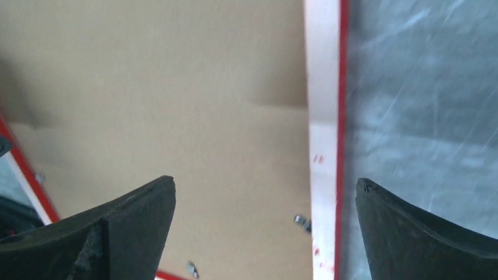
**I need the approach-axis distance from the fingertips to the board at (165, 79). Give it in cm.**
8.7 centimetres along the approach axis.

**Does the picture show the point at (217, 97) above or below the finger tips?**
In the picture, the point at (217, 97) is above the finger tips.

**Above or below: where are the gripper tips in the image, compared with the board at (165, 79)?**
In the image, the gripper tips are below the board at (165, 79).

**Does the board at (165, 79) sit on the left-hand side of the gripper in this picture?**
Yes

